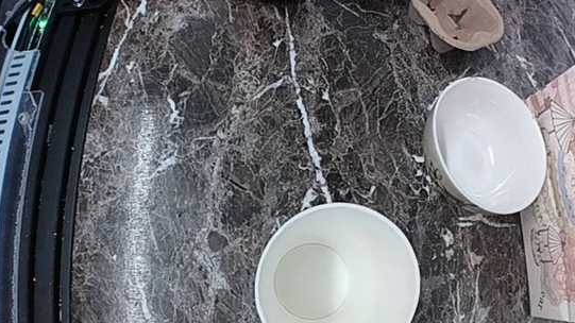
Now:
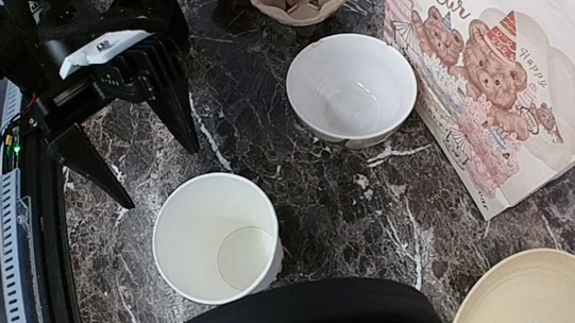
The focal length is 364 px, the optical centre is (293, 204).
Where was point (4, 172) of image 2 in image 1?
[18, 48]
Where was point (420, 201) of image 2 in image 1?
[489, 278]
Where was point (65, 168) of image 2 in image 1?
[103, 75]
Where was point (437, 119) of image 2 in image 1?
[539, 210]
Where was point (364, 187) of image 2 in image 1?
[447, 245]
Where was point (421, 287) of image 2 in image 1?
out of view
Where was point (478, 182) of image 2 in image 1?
[548, 285]
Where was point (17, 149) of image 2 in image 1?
[43, 24]
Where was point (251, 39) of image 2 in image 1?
[380, 24]
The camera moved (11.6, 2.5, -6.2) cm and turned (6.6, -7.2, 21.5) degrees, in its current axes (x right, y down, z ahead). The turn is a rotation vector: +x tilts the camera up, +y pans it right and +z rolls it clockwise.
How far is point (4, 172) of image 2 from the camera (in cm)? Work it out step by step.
Match in image 1: (18, 48)
Lens distortion: too large to triangulate
Estimated depth: about 40.9 cm
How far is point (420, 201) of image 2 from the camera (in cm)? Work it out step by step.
Match in image 1: (489, 278)
Lens distortion: too large to triangulate
Estimated depth: about 33.4 cm
